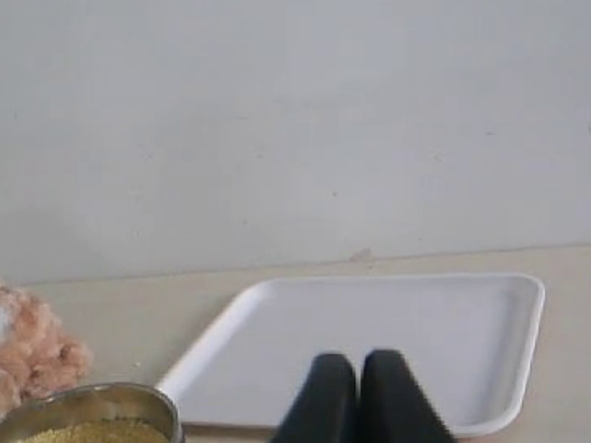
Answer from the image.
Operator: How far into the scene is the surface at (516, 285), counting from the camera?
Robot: 61.7 centimeters
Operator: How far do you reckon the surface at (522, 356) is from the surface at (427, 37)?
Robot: 25.7 centimeters
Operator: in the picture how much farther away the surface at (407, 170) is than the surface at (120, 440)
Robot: 20.6 centimeters
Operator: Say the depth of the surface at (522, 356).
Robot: 52.2 centimeters
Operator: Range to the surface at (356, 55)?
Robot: 64.6 centimeters
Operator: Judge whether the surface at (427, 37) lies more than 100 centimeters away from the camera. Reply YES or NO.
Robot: NO
